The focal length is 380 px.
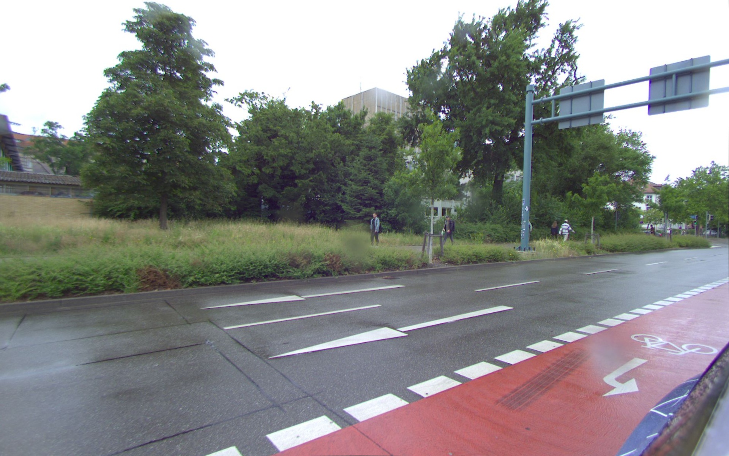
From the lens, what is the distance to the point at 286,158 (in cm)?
2775

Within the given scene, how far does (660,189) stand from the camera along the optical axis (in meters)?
31.0

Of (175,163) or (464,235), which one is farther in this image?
(464,235)

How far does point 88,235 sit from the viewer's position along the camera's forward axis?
1319cm

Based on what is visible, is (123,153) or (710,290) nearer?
(710,290)

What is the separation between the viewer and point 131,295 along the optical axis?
24.2 ft

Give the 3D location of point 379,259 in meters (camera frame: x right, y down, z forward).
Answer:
(0.63, 1.07, 11.70)

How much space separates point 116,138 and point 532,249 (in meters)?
19.3

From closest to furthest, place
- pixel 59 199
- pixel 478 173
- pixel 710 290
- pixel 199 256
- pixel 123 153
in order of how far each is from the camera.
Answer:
pixel 199 256
pixel 710 290
pixel 123 153
pixel 59 199
pixel 478 173

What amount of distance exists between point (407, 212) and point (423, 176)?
10047 millimetres

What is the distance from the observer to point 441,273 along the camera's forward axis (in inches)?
469

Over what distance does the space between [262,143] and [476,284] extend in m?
22.7

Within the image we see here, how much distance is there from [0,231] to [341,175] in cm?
1955

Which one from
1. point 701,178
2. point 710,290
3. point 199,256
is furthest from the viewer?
point 701,178

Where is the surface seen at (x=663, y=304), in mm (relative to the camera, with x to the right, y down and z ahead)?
(5990, 1533, 7433)

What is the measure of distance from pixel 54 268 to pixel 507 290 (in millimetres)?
9444

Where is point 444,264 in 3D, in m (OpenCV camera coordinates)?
(2.98, 1.39, 13.32)

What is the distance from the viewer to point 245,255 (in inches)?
361

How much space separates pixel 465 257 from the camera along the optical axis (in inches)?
554

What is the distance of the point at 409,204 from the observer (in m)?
24.7

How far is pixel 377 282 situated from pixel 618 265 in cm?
1104

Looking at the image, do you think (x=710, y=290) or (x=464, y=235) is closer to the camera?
(x=710, y=290)

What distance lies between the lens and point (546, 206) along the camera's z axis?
30.2 metres
